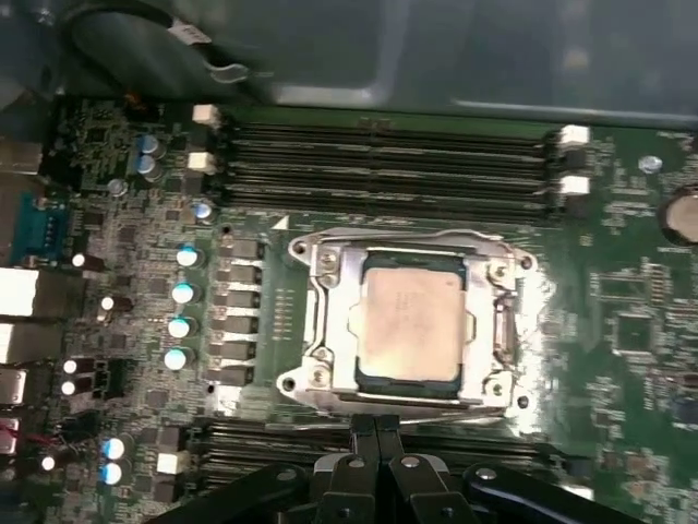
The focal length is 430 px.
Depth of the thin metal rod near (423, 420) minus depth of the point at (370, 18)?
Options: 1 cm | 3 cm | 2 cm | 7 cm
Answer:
3 cm
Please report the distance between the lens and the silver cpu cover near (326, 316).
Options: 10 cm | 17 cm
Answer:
17 cm
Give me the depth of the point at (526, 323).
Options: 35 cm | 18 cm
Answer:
18 cm
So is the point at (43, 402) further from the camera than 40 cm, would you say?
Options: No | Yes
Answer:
No
